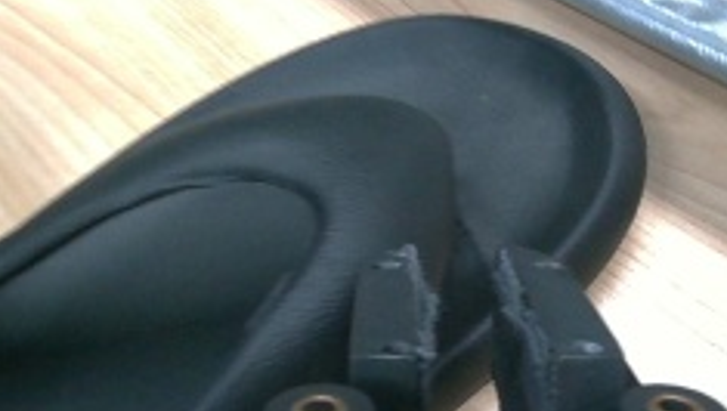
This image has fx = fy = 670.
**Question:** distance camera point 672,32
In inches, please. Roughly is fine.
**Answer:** About 7 in from the camera.

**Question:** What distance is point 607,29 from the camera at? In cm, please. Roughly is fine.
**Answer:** It's roughly 20 cm from the lens.

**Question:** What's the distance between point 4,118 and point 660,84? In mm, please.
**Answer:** I get 216 mm.

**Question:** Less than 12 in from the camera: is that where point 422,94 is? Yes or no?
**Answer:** yes

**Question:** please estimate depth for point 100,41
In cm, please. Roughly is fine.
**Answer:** 26 cm.

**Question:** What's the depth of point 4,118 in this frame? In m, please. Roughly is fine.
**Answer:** Close to 0.25 m.

